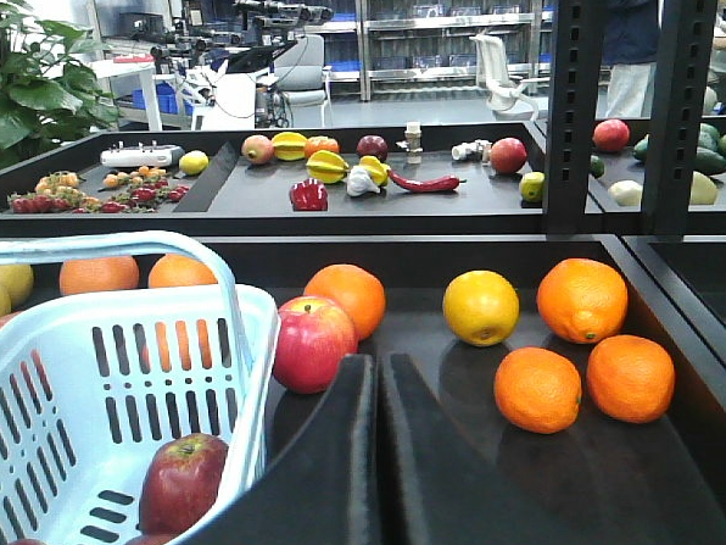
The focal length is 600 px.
shallower of the spot at [344, 395] and the spot at [140, 368] - the spot at [344, 395]
distance from the spot at [558, 472] to the spot at [140, 368] - 13.9 inches
camera distance the spot at [558, 472] minus the spot at [381, 489] - 15.8 inches
the spot at [316, 516] camera range - 2.6 inches
closer to viewer the spot at [707, 65] vs the spot at [383, 434] - the spot at [383, 434]
